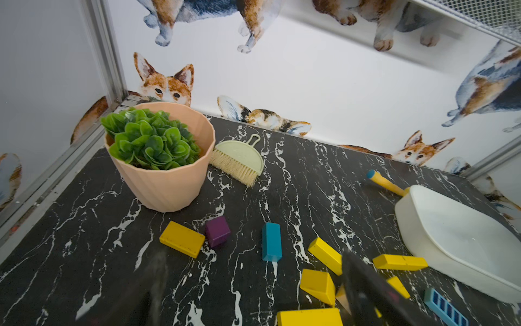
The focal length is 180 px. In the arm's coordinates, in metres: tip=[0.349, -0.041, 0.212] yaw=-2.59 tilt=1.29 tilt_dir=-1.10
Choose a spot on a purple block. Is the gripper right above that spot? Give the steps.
Purple block: pixel (218, 230)
Going straight down, the gripper lands at: (211, 321)
Gap right in the image ~ -0.010 m (measured in the arm's xy plane; from this camera angle, the point appears right of the landing spot)
Gap up in the image ~ 0.096 m
Image right, in the arm's axes = (cos(yaw), sin(yaw)) = (cos(-2.59), sin(-2.59)) = (-0.852, -0.524)
Image up, in the arm's axes = (-sin(yaw), cos(yaw)) = (0.524, -0.852)
Move = gap right * image right + gap up * image up = -0.010 * (-0.852, -0.524) + 0.096 * (0.524, -0.852) = (0.059, -0.077) m
New position = tip + move = (0.349, -0.041) + (0.059, -0.077) = (0.408, -0.118) m
Distance to move = sqrt(0.059**2 + (-0.077)**2) = 0.097 m
Lined up (within 0.02 m)? 0.097 >= 0.02, so no
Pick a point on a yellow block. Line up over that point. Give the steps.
Yellow block: pixel (178, 237)
Going straight down, the gripper lands at: (211, 321)
Gap right in the image ~ -0.065 m
Gap up in the image ~ 0.087 m
Image right, in the arm's axes = (cos(yaw), sin(yaw)) = (cos(-2.59), sin(-2.59)) = (-0.852, -0.524)
Image up, in the arm's axes = (-sin(yaw), cos(yaw)) = (0.524, -0.852)
Move = gap right * image right + gap up * image up = -0.065 * (-0.852, -0.524) + 0.087 * (0.524, -0.852) = (0.101, -0.040) m
New position = tip + move = (0.349, -0.041) + (0.101, -0.040) = (0.450, -0.081) m
Distance to move = sqrt(0.101**2 + (-0.040)**2) = 0.109 m
Lined up to begin with (within 0.02 m)? 0.109 >= 0.02, so no
